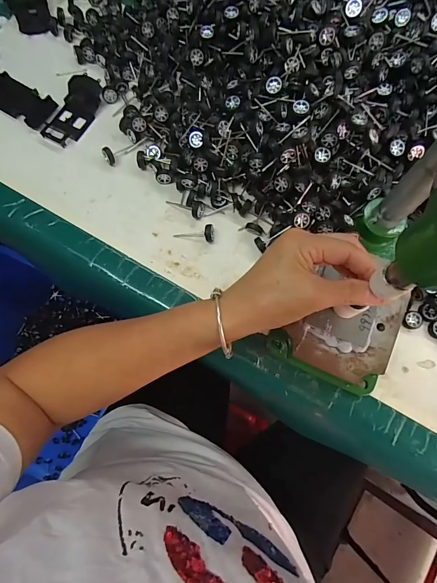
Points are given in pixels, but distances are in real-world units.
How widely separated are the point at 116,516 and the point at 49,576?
5.3 cm

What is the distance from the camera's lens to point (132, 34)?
0.45m

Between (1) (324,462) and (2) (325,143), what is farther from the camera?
(1) (324,462)

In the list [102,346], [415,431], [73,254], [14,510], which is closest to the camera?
[14,510]

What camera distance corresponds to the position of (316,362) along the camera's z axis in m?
0.33

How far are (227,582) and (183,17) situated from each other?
57.4 cm

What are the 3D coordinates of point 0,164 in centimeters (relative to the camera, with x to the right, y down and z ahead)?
(-26.8, -15.6, 41.4)

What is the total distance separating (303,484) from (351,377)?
0.27m

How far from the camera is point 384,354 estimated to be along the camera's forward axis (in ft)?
1.07

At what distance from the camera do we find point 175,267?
1.254ft

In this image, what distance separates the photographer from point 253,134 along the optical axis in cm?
35.8

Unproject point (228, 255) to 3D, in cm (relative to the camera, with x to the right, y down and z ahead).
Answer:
(1.1, -4.2, 38.5)

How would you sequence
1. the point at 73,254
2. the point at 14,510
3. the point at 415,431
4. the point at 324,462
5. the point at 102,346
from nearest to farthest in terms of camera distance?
the point at 14,510
the point at 102,346
the point at 415,431
the point at 73,254
the point at 324,462

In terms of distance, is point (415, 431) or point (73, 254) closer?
point (415, 431)

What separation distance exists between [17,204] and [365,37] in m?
0.44

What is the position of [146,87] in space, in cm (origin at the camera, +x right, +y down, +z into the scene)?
(-9.3, -26.2, 43.3)

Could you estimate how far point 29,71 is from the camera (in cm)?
44.8

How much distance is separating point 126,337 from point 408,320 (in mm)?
291

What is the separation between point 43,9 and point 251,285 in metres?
0.52

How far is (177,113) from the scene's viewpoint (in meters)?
0.40

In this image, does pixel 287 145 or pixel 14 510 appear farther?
pixel 287 145

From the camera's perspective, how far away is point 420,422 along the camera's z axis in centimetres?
33.9

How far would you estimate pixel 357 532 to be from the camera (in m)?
0.88
